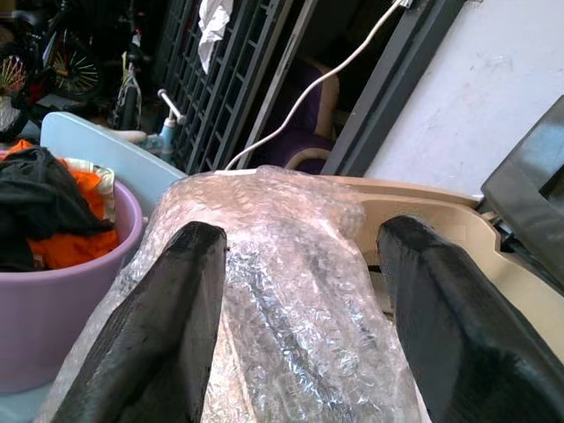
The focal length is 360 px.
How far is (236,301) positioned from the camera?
0.632 ft

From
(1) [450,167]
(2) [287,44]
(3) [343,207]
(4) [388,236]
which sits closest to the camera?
(4) [388,236]

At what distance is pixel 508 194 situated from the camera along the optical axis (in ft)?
1.446

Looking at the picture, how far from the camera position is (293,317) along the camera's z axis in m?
0.177

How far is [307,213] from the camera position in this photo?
0.855 feet

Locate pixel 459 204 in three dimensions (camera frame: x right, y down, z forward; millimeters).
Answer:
(221, -2, 448)

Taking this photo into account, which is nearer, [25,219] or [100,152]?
[25,219]

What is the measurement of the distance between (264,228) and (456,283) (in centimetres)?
18.2

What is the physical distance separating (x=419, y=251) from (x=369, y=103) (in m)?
0.783

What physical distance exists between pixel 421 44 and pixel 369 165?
0.918ft

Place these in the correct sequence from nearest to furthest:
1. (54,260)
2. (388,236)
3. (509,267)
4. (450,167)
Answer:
(388,236) < (509,267) < (54,260) < (450,167)

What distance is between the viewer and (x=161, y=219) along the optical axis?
0.973ft

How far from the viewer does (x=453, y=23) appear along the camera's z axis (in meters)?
0.738

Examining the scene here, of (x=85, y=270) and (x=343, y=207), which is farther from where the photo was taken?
(x=85, y=270)

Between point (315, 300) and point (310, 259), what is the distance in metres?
0.032

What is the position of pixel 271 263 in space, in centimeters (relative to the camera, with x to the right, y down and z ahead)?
(-0.6, 3.4, 21.1)

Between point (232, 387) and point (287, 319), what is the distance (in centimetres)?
4.0

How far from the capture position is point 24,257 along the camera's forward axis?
0.509 m

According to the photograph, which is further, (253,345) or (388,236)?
(253,345)

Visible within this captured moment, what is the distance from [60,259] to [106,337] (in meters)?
0.598

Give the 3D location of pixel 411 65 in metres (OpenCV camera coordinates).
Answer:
(0.271, -0.297, 0.758)

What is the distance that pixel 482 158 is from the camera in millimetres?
673

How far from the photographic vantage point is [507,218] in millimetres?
441
